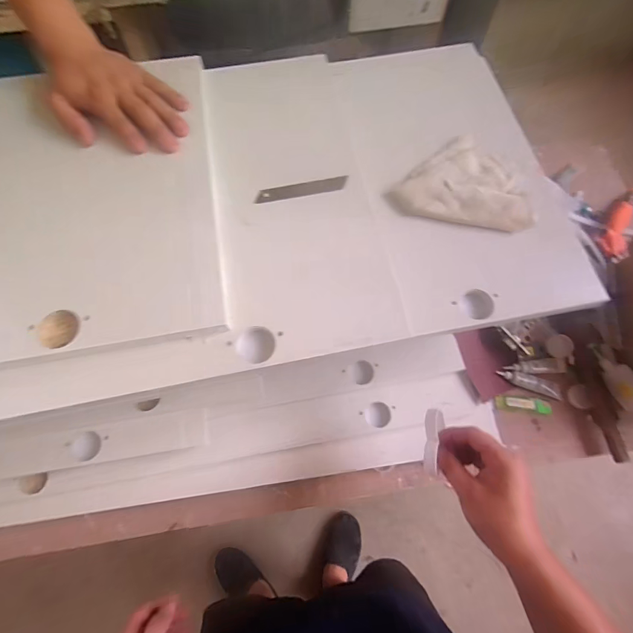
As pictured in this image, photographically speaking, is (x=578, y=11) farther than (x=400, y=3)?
Yes

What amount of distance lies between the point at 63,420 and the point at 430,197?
52.2 centimetres

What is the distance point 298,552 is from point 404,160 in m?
1.165

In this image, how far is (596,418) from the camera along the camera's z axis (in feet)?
1.889

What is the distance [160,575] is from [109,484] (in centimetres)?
90.3

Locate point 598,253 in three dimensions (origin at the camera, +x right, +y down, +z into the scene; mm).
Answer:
(486, -108, 648)

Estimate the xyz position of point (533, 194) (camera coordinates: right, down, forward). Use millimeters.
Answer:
(261, -147, 454)

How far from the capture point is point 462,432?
40.3 cm

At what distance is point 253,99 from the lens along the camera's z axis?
0.514 metres

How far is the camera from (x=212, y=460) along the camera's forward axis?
0.498 meters

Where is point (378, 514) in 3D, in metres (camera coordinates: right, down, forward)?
(0.210, 0.672, 1.276)

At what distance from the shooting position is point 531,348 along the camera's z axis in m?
0.594

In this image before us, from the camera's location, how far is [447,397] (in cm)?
53.3

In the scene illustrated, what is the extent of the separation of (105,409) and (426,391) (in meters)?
0.425

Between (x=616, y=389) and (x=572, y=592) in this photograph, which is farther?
(x=616, y=389)

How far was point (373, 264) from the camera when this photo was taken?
0.386 m

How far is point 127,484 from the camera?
507 mm

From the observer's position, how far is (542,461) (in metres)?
0.569

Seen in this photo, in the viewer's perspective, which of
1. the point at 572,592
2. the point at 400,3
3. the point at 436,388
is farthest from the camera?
the point at 400,3

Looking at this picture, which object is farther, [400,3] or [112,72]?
[400,3]

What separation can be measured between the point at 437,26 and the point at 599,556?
175.7 cm

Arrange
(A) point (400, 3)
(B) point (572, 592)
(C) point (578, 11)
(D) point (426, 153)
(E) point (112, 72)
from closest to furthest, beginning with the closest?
(B) point (572, 592) < (E) point (112, 72) < (D) point (426, 153) < (A) point (400, 3) < (C) point (578, 11)

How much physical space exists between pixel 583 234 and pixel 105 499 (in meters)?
0.877
